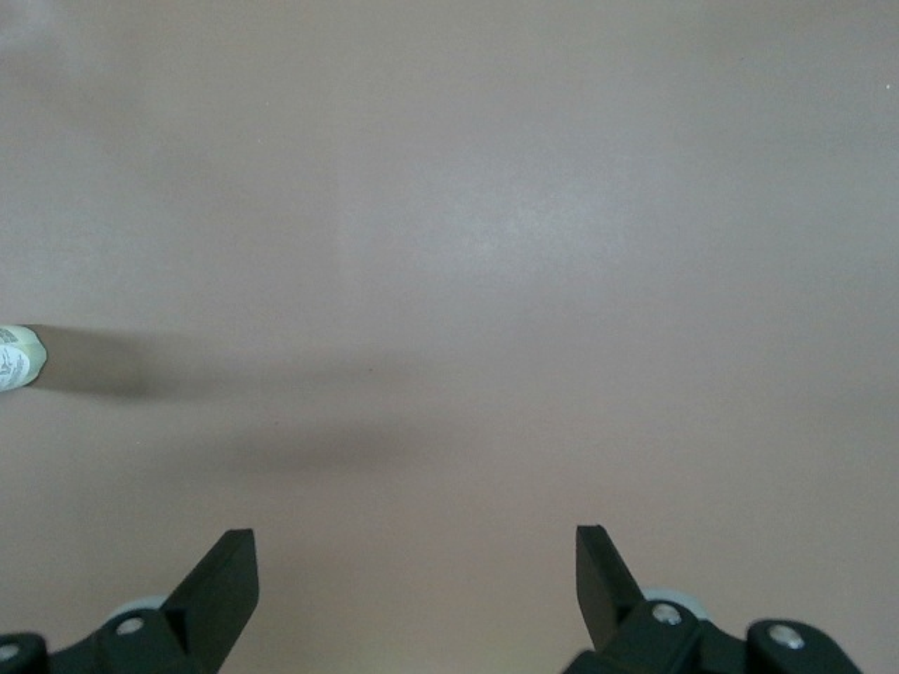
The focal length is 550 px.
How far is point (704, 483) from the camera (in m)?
0.678
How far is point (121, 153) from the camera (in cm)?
60.5
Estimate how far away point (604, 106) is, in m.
0.618
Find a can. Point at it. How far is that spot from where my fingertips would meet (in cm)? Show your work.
Where the fingertips would meet: at (417, 537), depth ≈ 16.4 cm
Can: at (18, 360), depth ≈ 57.8 cm
Forward = object depth - fingertip depth = 57.8 - 16.4 = 41.4 cm
Right of the fingertips ≈ -45.5 cm
Down from the fingertips ≈ -3.7 cm
Straight-line distance = √(forward² + right² + down²) = √(41.4² + (-45.5)² + (-3.7)²) = 61.6 cm
